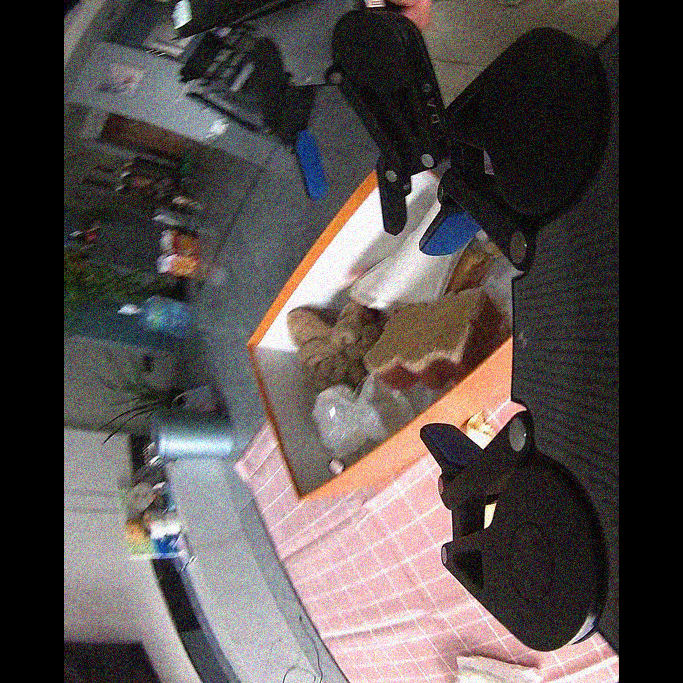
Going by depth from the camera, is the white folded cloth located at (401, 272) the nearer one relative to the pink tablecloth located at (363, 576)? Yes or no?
Yes.
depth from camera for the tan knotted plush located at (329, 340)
34 centimetres.
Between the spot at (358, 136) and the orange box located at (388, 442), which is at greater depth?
The spot at (358, 136).
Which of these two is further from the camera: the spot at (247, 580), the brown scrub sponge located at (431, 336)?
The spot at (247, 580).
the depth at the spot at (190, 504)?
120 centimetres.
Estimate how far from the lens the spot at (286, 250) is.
136 centimetres.
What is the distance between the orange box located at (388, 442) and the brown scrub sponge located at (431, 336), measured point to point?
8 centimetres.
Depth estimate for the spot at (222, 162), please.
254 centimetres.
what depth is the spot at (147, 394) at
153 centimetres.
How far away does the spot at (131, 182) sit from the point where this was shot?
337 centimetres.
